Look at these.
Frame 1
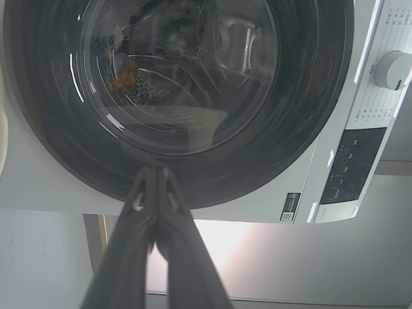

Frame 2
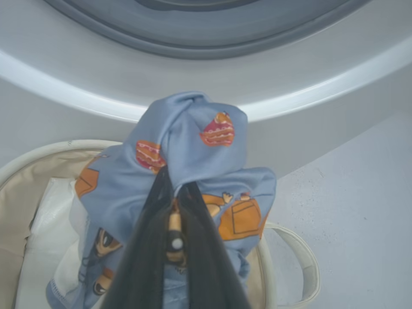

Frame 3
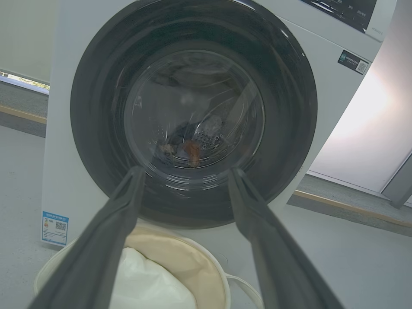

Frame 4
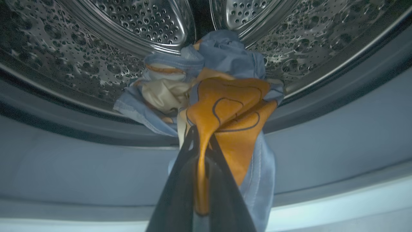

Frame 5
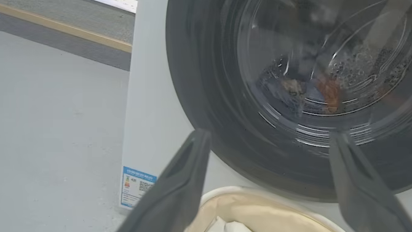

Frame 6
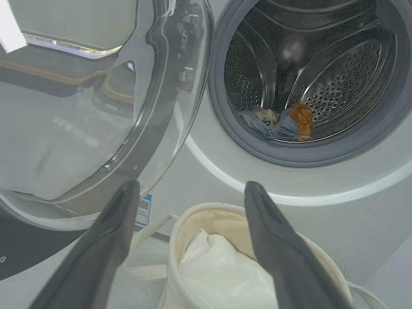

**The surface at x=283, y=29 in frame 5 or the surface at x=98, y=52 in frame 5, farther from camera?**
the surface at x=98, y=52 in frame 5

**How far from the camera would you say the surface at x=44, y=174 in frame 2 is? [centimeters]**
24.8 cm

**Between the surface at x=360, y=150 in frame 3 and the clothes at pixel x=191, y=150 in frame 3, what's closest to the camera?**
the clothes at pixel x=191, y=150 in frame 3

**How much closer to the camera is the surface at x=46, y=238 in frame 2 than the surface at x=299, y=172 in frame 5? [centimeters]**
20.8 cm

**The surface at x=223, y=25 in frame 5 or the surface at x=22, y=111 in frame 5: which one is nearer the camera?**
the surface at x=223, y=25 in frame 5

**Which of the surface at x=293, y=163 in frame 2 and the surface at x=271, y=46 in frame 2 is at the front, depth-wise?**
the surface at x=271, y=46 in frame 2

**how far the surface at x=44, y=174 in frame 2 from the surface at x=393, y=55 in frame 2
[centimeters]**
39.8 cm

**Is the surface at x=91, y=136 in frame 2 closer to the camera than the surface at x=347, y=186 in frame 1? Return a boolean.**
true

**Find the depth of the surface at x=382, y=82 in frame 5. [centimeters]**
44.0 cm

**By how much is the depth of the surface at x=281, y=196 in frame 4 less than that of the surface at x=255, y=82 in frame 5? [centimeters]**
36.5 cm

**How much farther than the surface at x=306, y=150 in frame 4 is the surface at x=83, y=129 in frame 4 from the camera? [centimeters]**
3.8 cm

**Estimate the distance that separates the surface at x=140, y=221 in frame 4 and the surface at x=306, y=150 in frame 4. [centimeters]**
15.4 cm

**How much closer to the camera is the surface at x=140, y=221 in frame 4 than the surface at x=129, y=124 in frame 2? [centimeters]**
9.6 cm

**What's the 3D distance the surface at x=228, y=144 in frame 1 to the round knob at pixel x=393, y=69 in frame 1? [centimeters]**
24.3 cm

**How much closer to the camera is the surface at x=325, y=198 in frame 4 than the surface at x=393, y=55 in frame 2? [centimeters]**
9.7 cm

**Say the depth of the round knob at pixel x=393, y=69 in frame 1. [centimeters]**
39.6 cm

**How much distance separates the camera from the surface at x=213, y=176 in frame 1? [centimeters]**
47.4 cm

